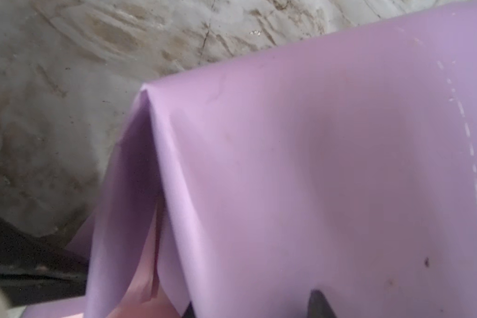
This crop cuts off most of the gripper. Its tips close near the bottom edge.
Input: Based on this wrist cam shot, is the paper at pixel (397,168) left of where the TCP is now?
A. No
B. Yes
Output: A.
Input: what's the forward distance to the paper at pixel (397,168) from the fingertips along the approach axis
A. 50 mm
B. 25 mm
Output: B.
